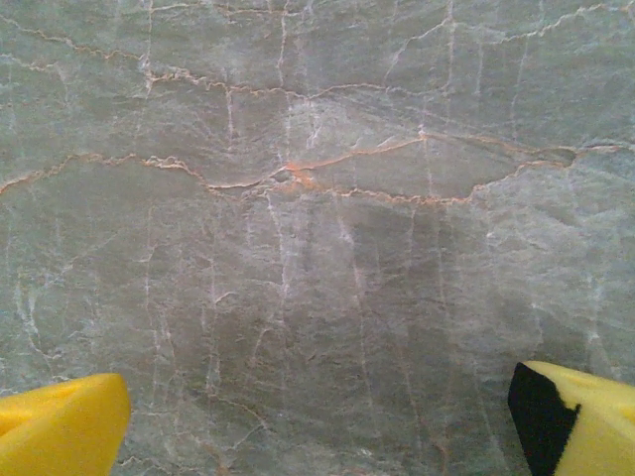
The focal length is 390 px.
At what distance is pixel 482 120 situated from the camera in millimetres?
100

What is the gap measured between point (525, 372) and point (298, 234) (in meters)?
0.065

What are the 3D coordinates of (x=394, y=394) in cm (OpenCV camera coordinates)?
(2.2, 4.1, 10.3)

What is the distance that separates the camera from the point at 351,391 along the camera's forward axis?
0.347 feet

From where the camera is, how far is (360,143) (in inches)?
4.20

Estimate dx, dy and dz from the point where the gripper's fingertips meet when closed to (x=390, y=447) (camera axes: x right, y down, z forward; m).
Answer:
(0.020, 0.021, 0.010)

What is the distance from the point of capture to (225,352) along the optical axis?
4.48 inches

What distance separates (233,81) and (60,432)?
0.315ft

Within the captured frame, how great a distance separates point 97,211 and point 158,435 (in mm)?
72

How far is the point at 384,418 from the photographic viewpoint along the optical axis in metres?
0.104

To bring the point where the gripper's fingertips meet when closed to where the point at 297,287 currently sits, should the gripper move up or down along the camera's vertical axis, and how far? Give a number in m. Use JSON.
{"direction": "up", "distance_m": 0.021}

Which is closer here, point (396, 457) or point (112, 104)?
point (396, 457)

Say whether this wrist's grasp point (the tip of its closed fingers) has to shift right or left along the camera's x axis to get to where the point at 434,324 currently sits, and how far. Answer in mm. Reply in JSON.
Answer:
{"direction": "right", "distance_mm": 30}

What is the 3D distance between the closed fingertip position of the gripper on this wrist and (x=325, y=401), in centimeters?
1.7

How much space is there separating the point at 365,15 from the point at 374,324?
8.5cm

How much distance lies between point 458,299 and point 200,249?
0.074 meters

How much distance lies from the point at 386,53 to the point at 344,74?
0.012 metres

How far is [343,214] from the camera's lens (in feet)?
0.352

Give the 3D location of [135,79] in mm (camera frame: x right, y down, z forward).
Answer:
(-56, -50, 122)

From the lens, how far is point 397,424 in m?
0.103

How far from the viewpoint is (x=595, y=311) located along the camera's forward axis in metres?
0.094

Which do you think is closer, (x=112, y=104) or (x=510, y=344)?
(x=510, y=344)

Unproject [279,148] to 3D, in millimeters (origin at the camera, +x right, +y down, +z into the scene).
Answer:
(-10, -26, 111)

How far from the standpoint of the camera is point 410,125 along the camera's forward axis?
4.09 inches
